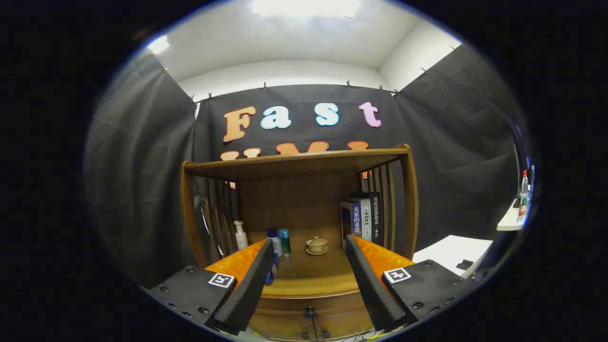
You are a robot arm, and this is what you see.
Say the depth of point column 400, row 80. (in inches) Just the number.
=> 46.7
Could you work out the distance between point column 286, row 125 and point column 372, row 208 (inches)? Just the number.
=> 36.9
Depth estimate for point column 286, row 125, please. (in inches) Just the number.
=> 43.8
From the camera, how far is point column 289, row 133 (inches)? Just the number.
=> 43.4
Tell me the depth offset from point column 331, row 289 to point column 431, row 222. (in inches) Just the number.
=> 24.4
How distant is point column 289, row 133 from point column 431, row 222 (inches)? Just the number.
=> 56.0
